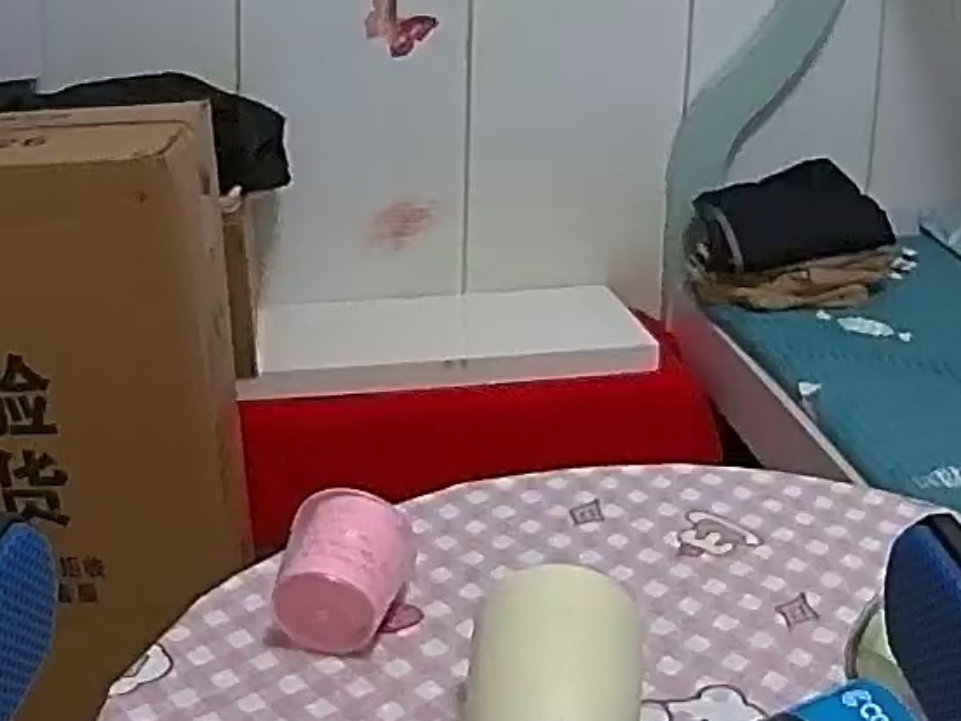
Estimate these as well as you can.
- Which side of the small pink cup at (x=343, y=570), left or right from the camera's view, can a gripper come in from sideways with no risk of bumping the cream cup at (x=552, y=718)?
- left
- In a NumPy image array indexed as img[row, col] with row 0 at the top, is the row index of the small pink cup at (x=343, y=570) smaller than that of the cream cup at (x=552, y=718)?
- yes
- For a grab at the centre of this view, which way would the grab be too far relative to the cardboard box at (x=44, y=392), right or left?
- right
- Which side, right or left, should the arm veer to deliberately nudge the cardboard box at (x=44, y=392)?
- left
